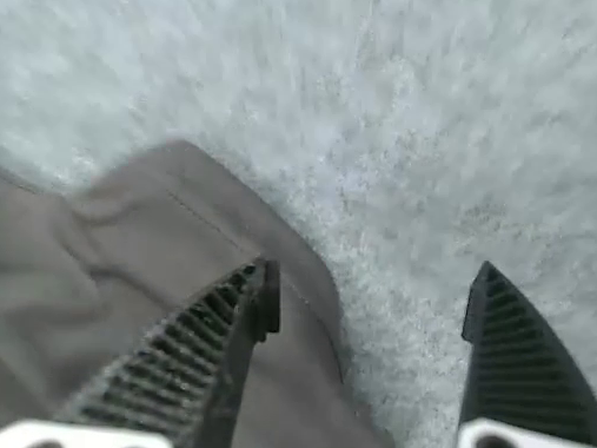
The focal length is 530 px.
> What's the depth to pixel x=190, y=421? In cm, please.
Around 8.3cm.
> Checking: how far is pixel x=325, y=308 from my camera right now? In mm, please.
Around 172mm.
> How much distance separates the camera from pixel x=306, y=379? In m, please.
0.172m or so.
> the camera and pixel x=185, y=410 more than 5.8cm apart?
yes
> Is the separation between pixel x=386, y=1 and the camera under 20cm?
yes
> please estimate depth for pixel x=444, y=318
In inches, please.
6.6in.
